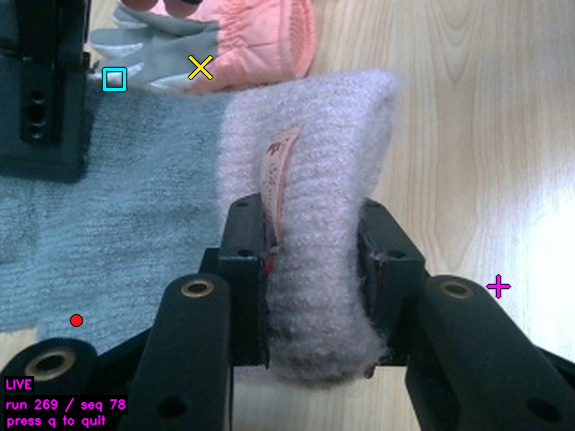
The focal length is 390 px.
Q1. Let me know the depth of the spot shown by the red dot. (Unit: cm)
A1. 12.6

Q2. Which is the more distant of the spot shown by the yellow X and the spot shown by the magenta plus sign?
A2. spot shown by the yellow X

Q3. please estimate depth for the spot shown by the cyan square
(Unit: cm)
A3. 33.3

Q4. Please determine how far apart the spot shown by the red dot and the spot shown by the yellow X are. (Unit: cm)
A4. 22.7

